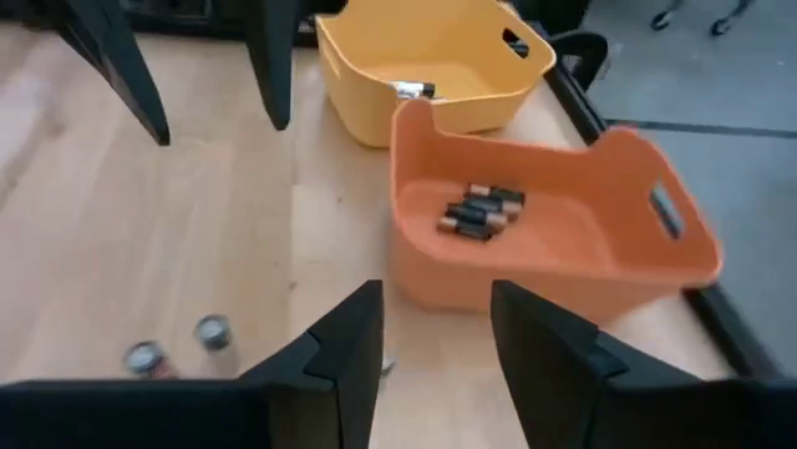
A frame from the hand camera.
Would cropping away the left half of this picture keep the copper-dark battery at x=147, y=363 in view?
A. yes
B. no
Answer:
B
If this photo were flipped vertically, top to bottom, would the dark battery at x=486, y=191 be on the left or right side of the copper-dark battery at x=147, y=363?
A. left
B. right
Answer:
B
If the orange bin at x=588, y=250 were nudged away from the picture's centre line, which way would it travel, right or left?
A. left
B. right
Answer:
B
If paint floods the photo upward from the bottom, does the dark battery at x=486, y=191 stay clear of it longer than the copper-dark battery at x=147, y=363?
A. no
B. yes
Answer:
B
